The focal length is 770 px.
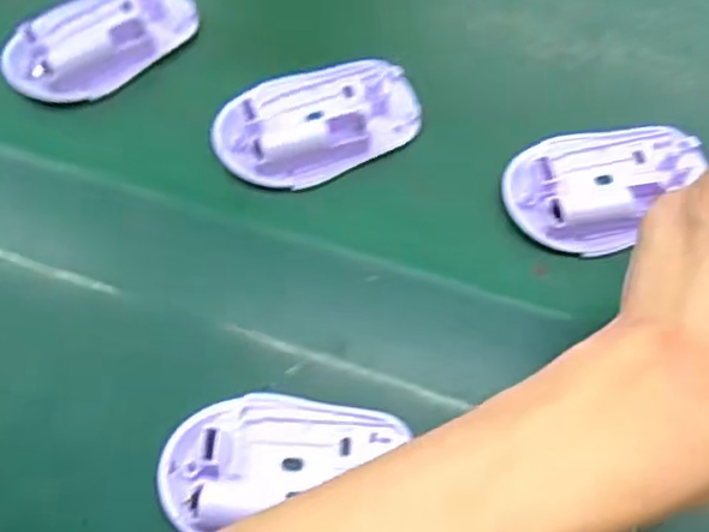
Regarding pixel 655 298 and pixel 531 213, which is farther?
pixel 531 213

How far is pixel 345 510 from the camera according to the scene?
0.19 meters

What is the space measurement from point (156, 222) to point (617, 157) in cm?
22.1

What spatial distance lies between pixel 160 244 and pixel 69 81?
0.10m

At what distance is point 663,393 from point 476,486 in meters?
0.05

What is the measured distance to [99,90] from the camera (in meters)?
0.39

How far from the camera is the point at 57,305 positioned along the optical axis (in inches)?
13.67

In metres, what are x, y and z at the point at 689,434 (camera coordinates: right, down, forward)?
(0.083, 0.042, 0.187)

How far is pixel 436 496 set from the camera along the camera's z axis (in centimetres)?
18.5

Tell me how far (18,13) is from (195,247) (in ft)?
0.55

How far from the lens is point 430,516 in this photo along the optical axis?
0.18 metres

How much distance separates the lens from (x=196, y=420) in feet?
1.02

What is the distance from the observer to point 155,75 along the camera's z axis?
1.305 ft

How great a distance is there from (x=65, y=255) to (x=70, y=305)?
0.086 ft

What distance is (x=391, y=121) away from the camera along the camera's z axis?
37.3cm

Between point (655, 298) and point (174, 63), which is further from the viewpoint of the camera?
point (174, 63)

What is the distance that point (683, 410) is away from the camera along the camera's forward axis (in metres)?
0.19

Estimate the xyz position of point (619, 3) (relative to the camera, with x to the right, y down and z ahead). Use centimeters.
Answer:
(13.9, -13.8, 40.4)

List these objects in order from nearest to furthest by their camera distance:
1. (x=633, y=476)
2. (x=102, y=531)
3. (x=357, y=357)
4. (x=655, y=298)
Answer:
(x=633, y=476)
(x=655, y=298)
(x=102, y=531)
(x=357, y=357)

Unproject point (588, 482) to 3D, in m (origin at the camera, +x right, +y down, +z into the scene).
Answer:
(0.057, 0.053, 0.185)

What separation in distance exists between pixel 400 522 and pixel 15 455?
19.7 centimetres

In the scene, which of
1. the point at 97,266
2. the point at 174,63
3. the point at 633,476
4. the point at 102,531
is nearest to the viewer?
the point at 633,476
